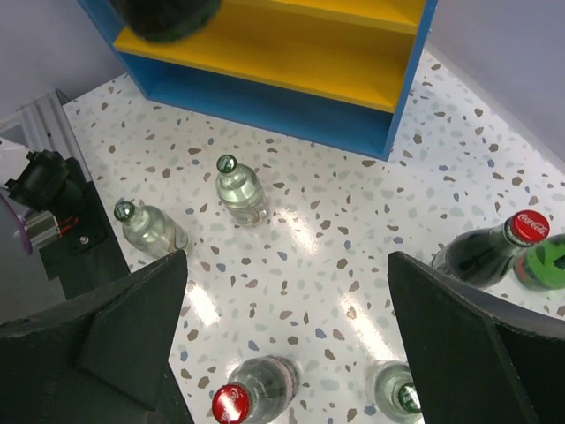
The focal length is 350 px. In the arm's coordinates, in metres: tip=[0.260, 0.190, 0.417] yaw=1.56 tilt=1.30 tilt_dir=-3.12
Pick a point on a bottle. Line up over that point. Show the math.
Bottle: at (479, 256)
Spot straight below the gripper: (313, 339)
Offset right in the image ~ 0.166 m
Offset up in the image ~ 0.057 m
Image right, in the arm's axes = (cos(yaw), sin(yaw)) = (cos(1.56), sin(1.56)) = (0.011, 1.000)
Image up, in the arm's axes = (-sin(yaw), cos(yaw)) = (-1.000, 0.011)
Move = offset right * image right + offset up * image up = 0.166 * (0.011, 1.000) + 0.057 * (-1.000, 0.011) = (-0.055, 0.167) m
Target = tip + move = (0.260, 0.190) + (-0.055, 0.167) = (0.205, 0.357) m
Length of the move = sqrt((-0.055)**2 + 0.167**2) = 0.176 m
Lined up before the move (within 0.02 m)? 0.176 >= 0.02, so no
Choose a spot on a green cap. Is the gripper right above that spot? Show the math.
Green cap: at (226, 163)
Spot straight below the gripper: (313, 339)
Offset right in the image ~ -0.102 m
Offset up in the image ~ 0.200 m
Image right, in the arm's axes = (cos(yaw), sin(yaw)) = (cos(1.56), sin(1.56)) = (0.011, 1.000)
Image up, in the arm's axes = (-sin(yaw), cos(yaw)) = (-1.000, 0.011)
Move = offset right * image right + offset up * image up = -0.102 * (0.011, 1.000) + 0.200 * (-1.000, 0.011) = (-0.201, -0.100) m
Target = tip + move = (0.260, 0.190) + (-0.201, -0.100) = (0.059, 0.090) m
Length of the move = sqrt((-0.201)**2 + (-0.100)**2) = 0.225 m
Lined up (within 0.02 m)? 0.225 >= 0.02, so no
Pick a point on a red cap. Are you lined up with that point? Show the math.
Red cap: at (232, 402)
Spot straight below the gripper: (313, 339)
Offset right in the image ~ -0.050 m
Offset up in the image ~ -0.065 m
Image right, in the arm's axes = (cos(yaw), sin(yaw)) = (cos(1.56), sin(1.56)) = (0.011, 1.000)
Image up, in the arm's axes = (-sin(yaw), cos(yaw)) = (-1.000, 0.011)
Move = offset right * image right + offset up * image up = -0.050 * (0.011, 1.000) + (-0.065) * (-1.000, 0.011) = (0.064, -0.051) m
Target = tip + move = (0.260, 0.190) + (0.064, -0.051) = (0.324, 0.139) m
Length of the move = sqrt(0.064**2 + (-0.051)**2) = 0.082 m
Lined up (within 0.02 m)? 0.082 >= 0.02, so no
